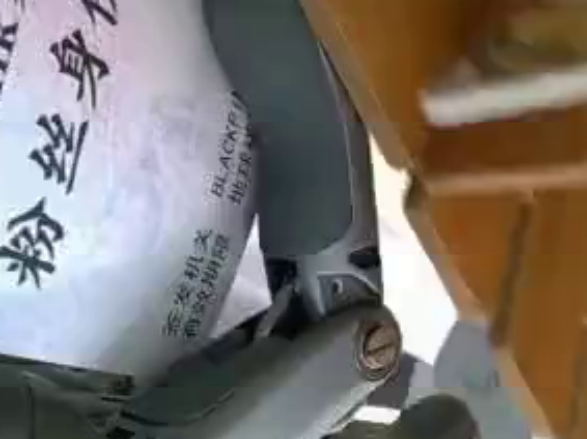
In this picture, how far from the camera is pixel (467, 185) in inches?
4.1 inches, roughly.

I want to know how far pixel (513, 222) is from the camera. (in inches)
Estimated at 4.9 inches.

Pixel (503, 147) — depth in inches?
4.0 inches or so.

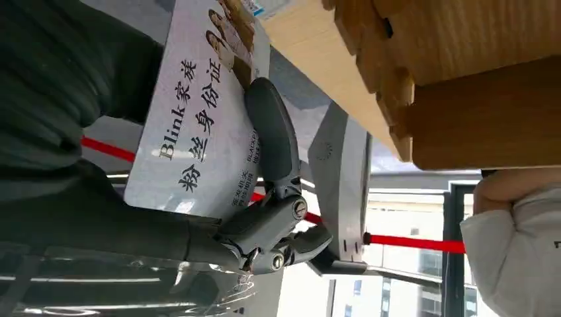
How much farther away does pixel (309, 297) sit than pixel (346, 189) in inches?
Pixel (309, 297) is 75.7 inches farther back.

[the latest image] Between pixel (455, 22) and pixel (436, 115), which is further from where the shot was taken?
Pixel (436, 115) is the more distant one.

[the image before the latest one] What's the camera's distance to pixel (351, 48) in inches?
Around 3.8 inches.

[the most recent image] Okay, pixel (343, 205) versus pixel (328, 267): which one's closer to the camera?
Pixel (328, 267) sits closer.

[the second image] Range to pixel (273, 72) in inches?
Depth: 68.0 inches.

